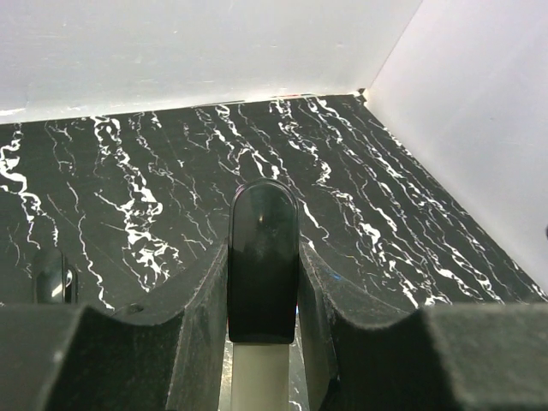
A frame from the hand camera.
Give me the depth of the stapler at [262, 231].
(A) 69 millimeters
(B) 128 millimeters
(B)
What is the distance between the camera and point [403, 223]?
(A) 602 millimeters
(B) 85 millimeters
(C) 314 millimeters
(D) 164 millimeters
(A)
Looking at this photo, is point [152, 294] farther from the camera than point [335, 121]?
(A) No
(B) Yes
(A)
point [211, 347] or point [74, 80] nearer to camera
(A) point [74, 80]
(B) point [211, 347]
(B)
Can you estimate how far the stapler at [262, 231] is from point [152, 294]?
(A) 432 millimeters
(B) 52 millimeters
(C) 106 millimeters
(D) 214 millimeters
(B)
What's the camera's distance to point [187, 50]?
(A) 78 millimeters
(B) 150 millimeters
(C) 557 millimeters
(D) 289 millimeters
(C)
Point [494, 262] is less than 400 millimeters from camera, true?
(A) Yes
(B) No
(B)
